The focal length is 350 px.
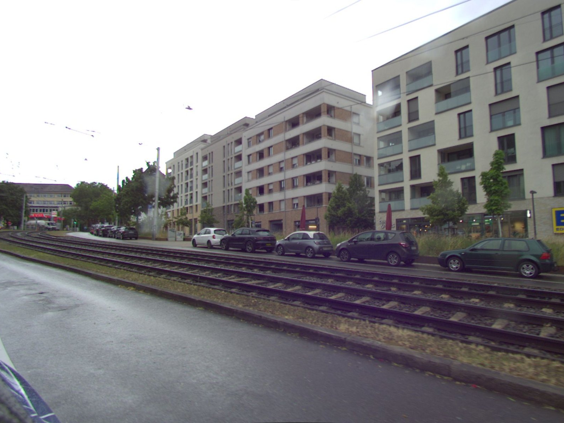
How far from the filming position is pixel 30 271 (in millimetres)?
11338

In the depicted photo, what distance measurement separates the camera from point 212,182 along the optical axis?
72444 mm

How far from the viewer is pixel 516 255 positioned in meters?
12.6

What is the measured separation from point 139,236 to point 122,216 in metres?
9.16

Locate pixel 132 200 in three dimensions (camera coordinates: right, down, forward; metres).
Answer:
(-18.56, -1.40, 44.58)

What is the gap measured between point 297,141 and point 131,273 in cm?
4487

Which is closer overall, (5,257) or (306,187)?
(5,257)

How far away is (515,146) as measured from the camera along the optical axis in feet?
88.0

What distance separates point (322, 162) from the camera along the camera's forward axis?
45.3 metres

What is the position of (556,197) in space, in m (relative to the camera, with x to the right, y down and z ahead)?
(19.83, -1.00, 24.55)

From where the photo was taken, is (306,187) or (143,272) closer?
(143,272)

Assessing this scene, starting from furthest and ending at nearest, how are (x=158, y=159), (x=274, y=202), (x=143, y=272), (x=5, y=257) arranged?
1. (x=274, y=202)
2. (x=158, y=159)
3. (x=5, y=257)
4. (x=143, y=272)

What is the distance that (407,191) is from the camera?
114 feet

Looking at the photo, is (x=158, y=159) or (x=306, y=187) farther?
(x=306, y=187)

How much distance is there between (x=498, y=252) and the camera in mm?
12893

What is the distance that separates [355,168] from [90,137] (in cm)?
3690

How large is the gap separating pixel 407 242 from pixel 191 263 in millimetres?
9339

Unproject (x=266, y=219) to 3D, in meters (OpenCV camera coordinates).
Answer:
(-2.43, 1.15, 55.57)

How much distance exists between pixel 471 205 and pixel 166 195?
114 ft

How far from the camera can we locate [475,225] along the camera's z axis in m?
77.7

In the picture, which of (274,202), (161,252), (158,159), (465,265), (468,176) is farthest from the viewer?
(274,202)

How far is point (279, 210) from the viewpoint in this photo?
52.9 m

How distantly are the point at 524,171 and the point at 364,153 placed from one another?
25.0 metres
